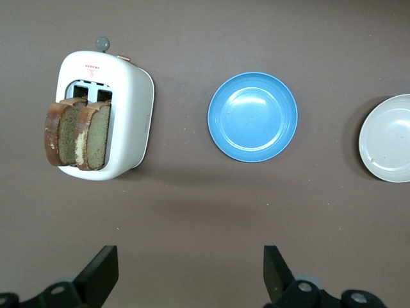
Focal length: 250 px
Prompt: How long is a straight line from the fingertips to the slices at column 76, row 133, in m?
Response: 0.275 m.

